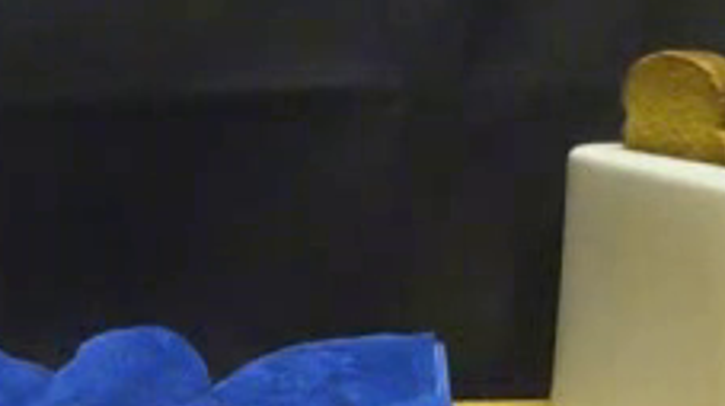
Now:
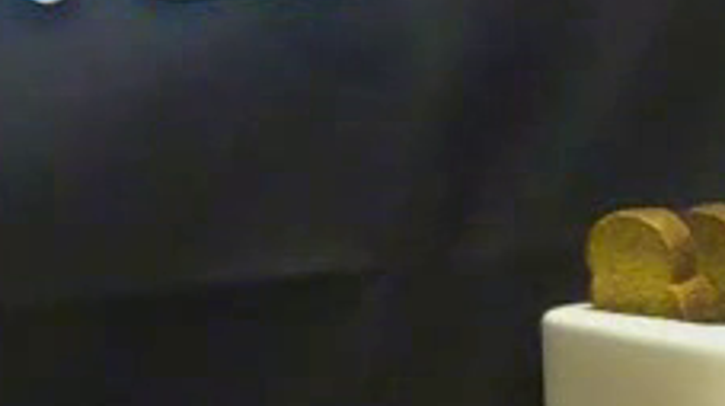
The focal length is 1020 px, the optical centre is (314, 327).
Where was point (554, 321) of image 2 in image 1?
[581, 158]
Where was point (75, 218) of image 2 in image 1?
[83, 25]
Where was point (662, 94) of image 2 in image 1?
out of view
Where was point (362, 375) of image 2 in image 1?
[371, 206]
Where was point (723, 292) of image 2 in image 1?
out of view
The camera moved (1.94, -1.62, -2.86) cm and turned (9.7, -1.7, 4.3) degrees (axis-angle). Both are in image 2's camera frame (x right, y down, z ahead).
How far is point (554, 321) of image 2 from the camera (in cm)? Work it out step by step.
Match in image 1: (581, 158)
Lens distortion: too large to triangulate
Depth by eye ≈ 56.0 cm
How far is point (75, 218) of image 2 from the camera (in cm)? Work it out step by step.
Match in image 1: (83, 25)
Lens distortion: too large to triangulate
Depth by eye ≈ 61.3 cm
